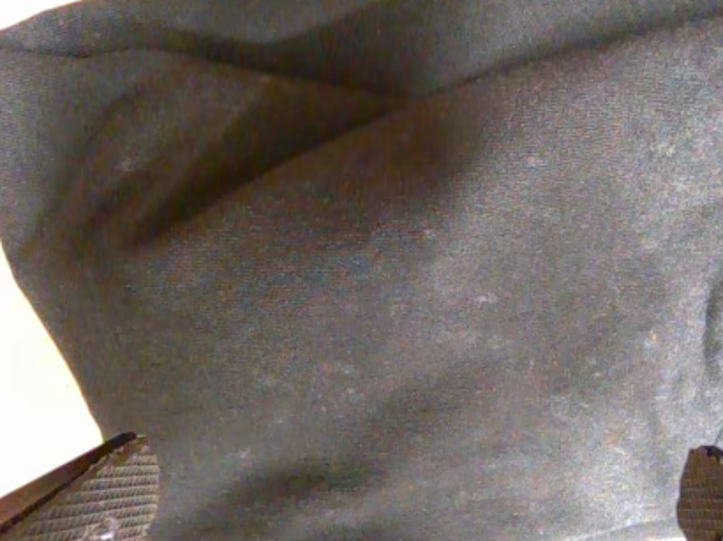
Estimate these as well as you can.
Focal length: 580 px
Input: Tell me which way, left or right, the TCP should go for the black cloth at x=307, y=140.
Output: left
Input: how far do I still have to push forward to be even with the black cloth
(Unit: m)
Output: 0.064 m
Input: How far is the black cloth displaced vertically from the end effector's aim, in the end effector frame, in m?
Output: 0.039 m up
